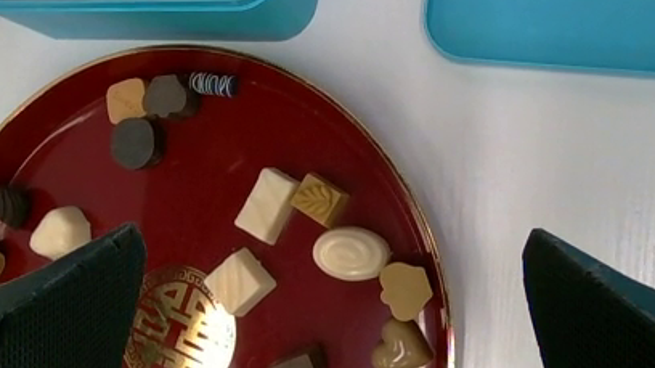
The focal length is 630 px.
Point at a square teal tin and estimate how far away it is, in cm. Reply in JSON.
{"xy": [273, 12], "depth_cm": 30.4}
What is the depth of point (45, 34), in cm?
36.9
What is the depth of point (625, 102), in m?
0.294
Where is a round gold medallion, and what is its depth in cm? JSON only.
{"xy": [182, 341], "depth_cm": 33.5}
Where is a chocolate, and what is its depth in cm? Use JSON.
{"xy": [138, 140], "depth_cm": 33.7}
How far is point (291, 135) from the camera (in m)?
0.330
